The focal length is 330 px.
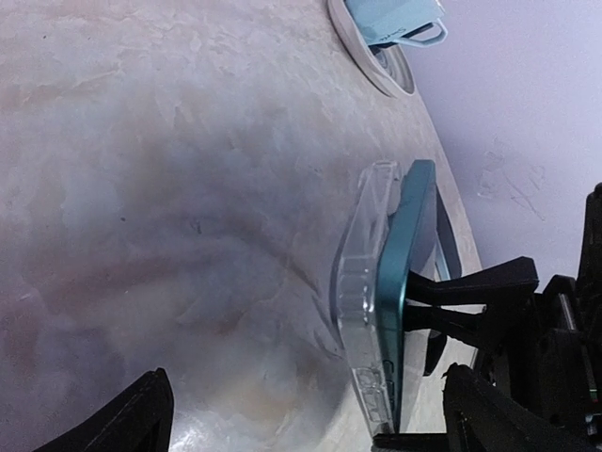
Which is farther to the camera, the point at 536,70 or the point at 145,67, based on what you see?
the point at 536,70

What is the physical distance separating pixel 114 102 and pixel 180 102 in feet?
0.12

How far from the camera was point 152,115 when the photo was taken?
14.3 centimetres

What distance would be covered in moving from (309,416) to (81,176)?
0.17m

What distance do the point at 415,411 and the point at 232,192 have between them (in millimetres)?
244

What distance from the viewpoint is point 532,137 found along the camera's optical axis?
1.739 feet

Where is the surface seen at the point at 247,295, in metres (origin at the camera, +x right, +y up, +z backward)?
(-0.027, -0.034, -0.160)

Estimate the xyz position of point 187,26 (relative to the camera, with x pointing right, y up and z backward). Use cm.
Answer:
(-7.1, 12.4, -17.3)

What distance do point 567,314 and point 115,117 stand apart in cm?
23.0

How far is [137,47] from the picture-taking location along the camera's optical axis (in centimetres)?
14.3

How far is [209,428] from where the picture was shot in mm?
122

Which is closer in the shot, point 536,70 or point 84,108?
point 84,108

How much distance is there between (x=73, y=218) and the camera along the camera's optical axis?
0.346 feet

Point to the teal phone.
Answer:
(393,273)

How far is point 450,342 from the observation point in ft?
1.17

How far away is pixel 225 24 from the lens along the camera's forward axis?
201 mm

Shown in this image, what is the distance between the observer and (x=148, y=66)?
0.479 feet

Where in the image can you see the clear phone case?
(362, 292)

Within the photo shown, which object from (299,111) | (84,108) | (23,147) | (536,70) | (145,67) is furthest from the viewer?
(536,70)
